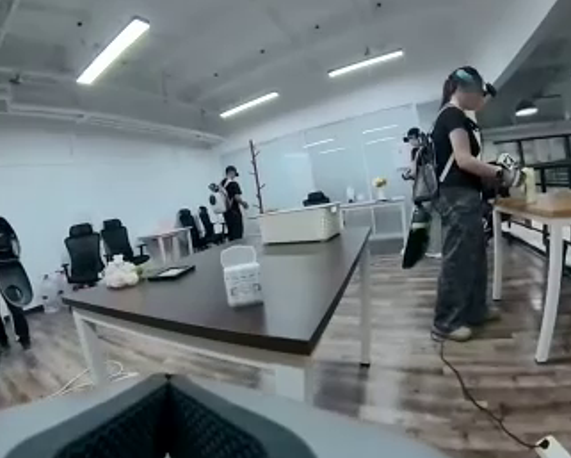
Please tell me the depth of the spot at <233, 47> as seen from the camera.
=> Approximately 4.18 m.
what is distance between the spot at <354, 355> and the spot at <319, 195>
=> Approximately 3.86 m.
Given the spot at <164, 88> and the spot at <157, 54>, return the one closer to the camera.
=> The spot at <157, 54>.
